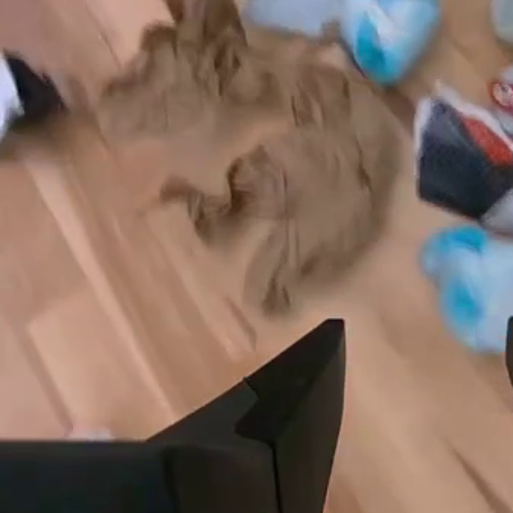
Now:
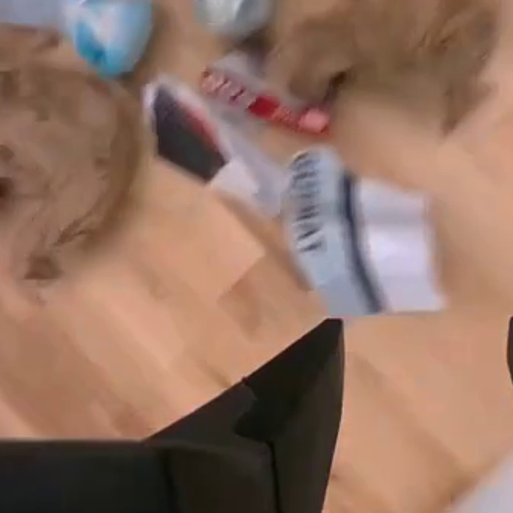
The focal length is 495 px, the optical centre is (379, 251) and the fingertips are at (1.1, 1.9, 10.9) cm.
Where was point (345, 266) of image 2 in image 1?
out of view
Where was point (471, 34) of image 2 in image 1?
out of view
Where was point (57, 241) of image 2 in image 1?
[300, 266]
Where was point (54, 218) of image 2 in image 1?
[300, 240]
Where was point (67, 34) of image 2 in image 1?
[340, 36]
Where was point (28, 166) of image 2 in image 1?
[277, 180]
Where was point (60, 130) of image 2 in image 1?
[322, 139]
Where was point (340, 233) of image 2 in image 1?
out of view
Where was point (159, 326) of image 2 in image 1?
[391, 383]
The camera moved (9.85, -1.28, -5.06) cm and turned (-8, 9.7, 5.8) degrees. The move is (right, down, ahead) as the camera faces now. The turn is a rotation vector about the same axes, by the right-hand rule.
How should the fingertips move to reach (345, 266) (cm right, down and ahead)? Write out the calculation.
Match in image 1: out of view, so can't triangulate
Depth by eye ≈ 25.2 cm
Right of the camera = (x - centre x) · depth / focal length = (345 - 379) · 25.2 / 495 = -1.7 cm
Down from the camera = (y - centre y) · depth / focal length = (266 - 251) · 25.2 / 495 = 0.8 cm
Offset = (right, down, depth) - fingertips = (-1.7, 0.8, 25.2) - (1.1, 1.9, 10.9) = (-2.8, -1.1, 14.3) cm
Between the fingers? no
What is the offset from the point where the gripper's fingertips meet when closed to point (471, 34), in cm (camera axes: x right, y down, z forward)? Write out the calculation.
Match in image 1: out of view, so can't triangulate
Depth by eye ≈ 26.1 cm
Right of the camera = (x - centre x) · depth / focal length = (471 - 379) · 26.1 / 495 = 4.9 cm
Down from the camera = (y - centre y) · depth / focal length = (34 - 251) · 26.1 / 495 = -11.4 cm
Offset = (right, down, depth) - fingertips = (4.9, -11.4, 26.1) - (1.1, 1.9, 10.9) = (3.8, -13.3, 15.2) cm
Between the fingers? no
